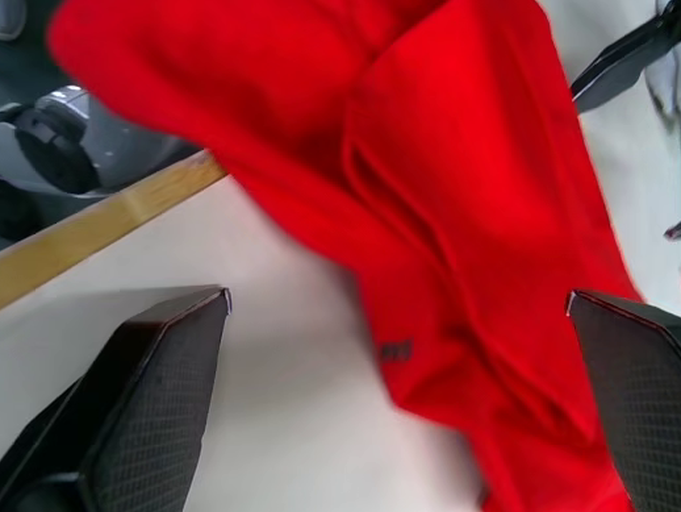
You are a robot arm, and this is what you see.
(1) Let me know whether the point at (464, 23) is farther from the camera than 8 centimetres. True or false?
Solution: true
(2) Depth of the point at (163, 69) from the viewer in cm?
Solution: 10.1 centimetres
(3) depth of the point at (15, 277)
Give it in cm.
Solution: 8.3 centimetres
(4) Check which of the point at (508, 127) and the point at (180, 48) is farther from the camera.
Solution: the point at (508, 127)
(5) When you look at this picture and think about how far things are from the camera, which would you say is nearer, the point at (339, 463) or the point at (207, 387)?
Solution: the point at (207, 387)
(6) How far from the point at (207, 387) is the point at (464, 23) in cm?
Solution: 11.2 centimetres
